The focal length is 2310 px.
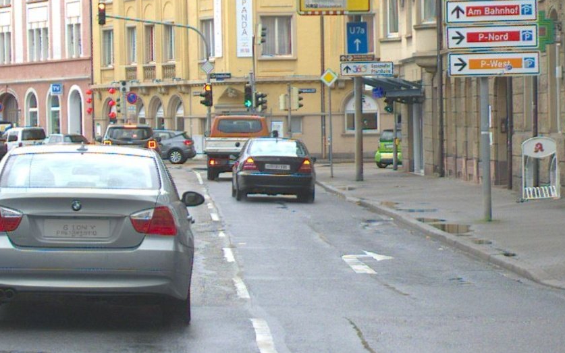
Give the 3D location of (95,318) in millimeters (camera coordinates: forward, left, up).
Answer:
(16875, 1366, -1033)

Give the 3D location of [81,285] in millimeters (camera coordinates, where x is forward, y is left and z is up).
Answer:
(16639, 1446, -780)

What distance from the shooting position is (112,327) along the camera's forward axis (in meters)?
17.0

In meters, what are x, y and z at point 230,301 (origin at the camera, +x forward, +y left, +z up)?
(20.45, 0.46, -1.09)

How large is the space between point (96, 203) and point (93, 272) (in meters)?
0.49

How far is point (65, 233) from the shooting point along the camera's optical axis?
54.8 ft

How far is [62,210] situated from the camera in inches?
659

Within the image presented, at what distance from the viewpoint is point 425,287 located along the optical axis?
22733 millimetres

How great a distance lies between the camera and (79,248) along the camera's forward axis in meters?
16.7

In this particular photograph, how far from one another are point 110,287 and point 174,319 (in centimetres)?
79

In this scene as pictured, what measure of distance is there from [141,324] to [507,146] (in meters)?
40.2

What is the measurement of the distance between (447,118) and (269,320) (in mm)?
51302

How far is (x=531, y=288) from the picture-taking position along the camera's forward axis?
23.1 meters

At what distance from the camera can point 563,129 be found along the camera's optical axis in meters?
46.7

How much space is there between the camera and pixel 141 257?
16633 mm

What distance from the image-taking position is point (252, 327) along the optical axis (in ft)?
56.6

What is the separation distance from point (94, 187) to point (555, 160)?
3090 centimetres
